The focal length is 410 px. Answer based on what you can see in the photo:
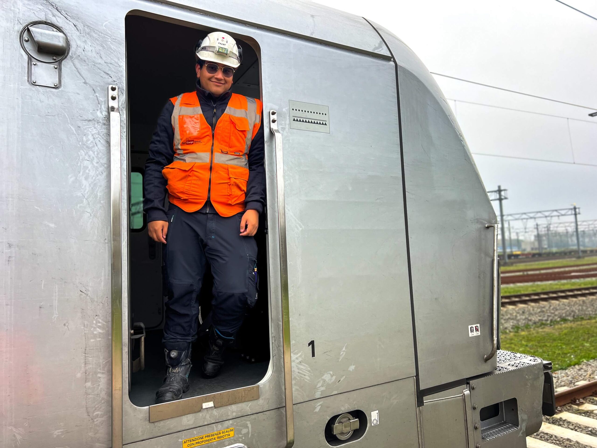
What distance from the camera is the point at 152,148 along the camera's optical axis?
2.15 meters

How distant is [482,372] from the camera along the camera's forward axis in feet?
8.45

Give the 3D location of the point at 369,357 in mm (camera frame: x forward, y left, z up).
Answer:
(2137, -371, -700)

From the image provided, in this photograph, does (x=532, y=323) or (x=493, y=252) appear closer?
(x=493, y=252)

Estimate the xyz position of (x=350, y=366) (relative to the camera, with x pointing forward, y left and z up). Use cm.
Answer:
(207, -26, -73)

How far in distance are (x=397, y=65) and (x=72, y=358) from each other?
7.52 ft

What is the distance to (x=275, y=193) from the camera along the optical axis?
6.57 feet

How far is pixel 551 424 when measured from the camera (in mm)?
4160

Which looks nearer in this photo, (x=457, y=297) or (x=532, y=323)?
(x=457, y=297)

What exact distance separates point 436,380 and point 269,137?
66.0 inches

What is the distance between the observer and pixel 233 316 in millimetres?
2193

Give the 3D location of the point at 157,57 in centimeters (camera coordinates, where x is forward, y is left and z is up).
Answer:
(289, 100, 118)

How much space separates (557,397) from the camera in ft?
15.2

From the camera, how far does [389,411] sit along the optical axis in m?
2.17

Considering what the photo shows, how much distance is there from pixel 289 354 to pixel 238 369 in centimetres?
73

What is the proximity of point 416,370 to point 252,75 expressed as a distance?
7.58 feet

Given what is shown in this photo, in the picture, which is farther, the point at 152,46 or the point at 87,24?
the point at 152,46

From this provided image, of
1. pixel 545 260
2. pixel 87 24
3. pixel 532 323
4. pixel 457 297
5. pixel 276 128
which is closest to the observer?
pixel 87 24

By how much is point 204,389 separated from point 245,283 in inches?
22.5

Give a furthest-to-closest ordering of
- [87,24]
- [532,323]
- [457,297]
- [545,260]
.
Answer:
[545,260] > [532,323] > [457,297] > [87,24]

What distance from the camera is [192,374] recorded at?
2.41 m

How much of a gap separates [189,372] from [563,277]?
72.9 ft

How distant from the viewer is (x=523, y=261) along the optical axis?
131ft
